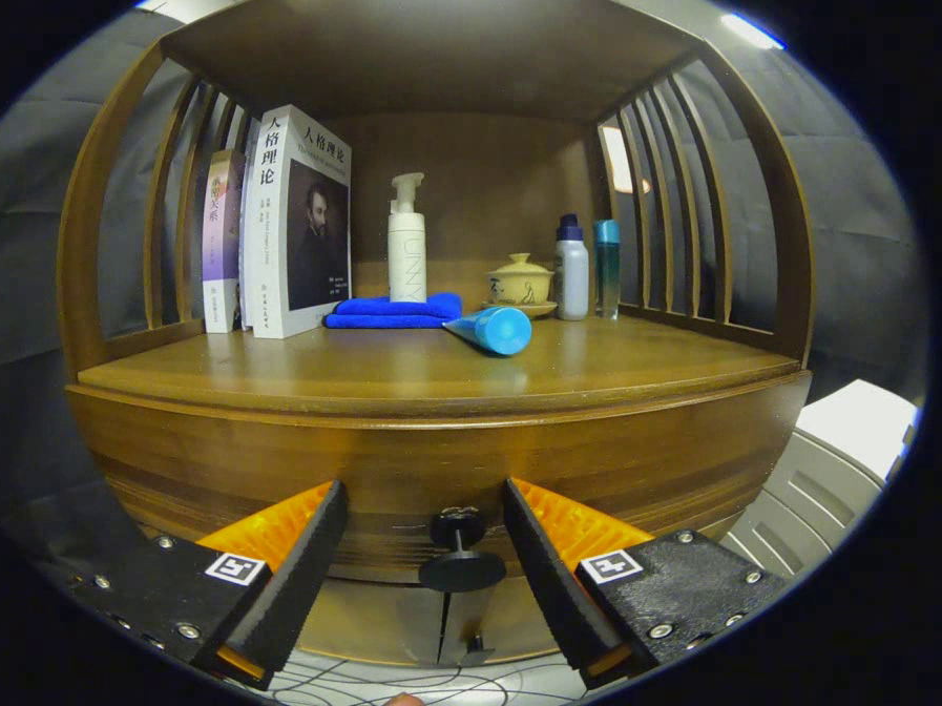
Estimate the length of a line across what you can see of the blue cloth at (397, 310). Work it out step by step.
Physical size ≈ 13.2 cm
Edges: (333, 312), (461, 309)
Size in the image = √((461 − 333)² + (312 − 309)²) = 128 px
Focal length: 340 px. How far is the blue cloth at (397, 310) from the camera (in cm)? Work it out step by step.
Depth = focal length × physical size / size in the image = 340 × 13.2 / 128 = 35.1 cm
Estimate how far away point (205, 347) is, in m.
0.251
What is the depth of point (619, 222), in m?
0.421
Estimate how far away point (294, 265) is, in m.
0.303
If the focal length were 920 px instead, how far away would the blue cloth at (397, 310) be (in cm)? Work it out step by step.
Depth = focal length × physical size / size in the image = 920 × 13.2 / 128 = 94.9 cm
